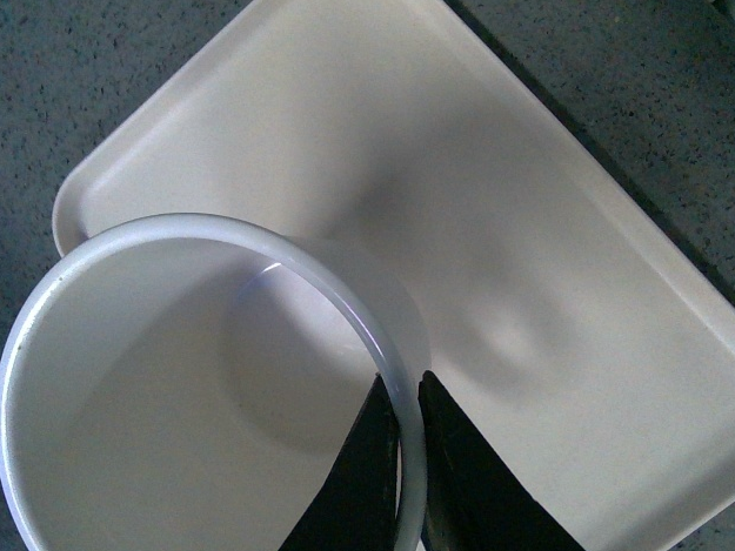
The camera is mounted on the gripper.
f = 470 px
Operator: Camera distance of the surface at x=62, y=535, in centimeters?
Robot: ~10.1 centimeters
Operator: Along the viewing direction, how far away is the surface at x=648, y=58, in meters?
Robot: ~0.205 meters
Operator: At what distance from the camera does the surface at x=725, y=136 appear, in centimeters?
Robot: ~19.8 centimeters
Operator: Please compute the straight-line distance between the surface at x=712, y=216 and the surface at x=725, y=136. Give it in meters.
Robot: ~0.035 meters
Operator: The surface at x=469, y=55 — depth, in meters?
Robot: ~0.215 meters
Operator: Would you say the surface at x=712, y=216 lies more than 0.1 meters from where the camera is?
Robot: yes
